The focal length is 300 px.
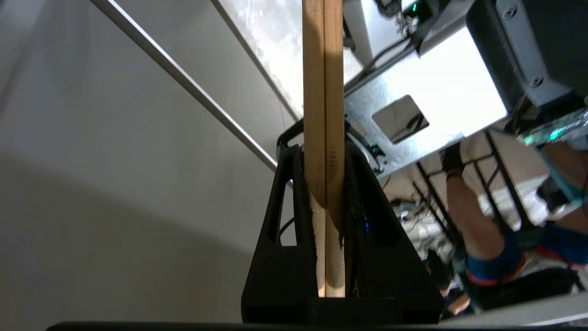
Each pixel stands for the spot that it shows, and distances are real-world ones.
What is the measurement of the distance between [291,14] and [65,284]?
0.848 meters

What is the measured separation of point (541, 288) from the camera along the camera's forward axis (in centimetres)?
96.1

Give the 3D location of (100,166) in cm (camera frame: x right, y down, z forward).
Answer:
(-17.1, -0.4, 26.5)

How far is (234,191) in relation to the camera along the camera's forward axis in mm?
458

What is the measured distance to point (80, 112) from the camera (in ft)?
0.889

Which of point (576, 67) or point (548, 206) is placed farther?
point (548, 206)

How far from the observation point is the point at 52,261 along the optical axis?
199mm

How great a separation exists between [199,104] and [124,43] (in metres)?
0.131

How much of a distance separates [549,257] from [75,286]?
4.347 ft

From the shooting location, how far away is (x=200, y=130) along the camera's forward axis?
1.455ft

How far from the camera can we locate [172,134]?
0.378 meters

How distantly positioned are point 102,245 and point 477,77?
0.383 meters

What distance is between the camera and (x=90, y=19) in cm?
33.8

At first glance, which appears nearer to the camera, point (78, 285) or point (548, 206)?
point (78, 285)

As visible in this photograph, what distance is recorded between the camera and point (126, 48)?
14.53 inches

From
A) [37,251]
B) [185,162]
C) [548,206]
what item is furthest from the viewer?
[548,206]

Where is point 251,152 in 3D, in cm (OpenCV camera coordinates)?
(-8.0, -3.4, 57.7)
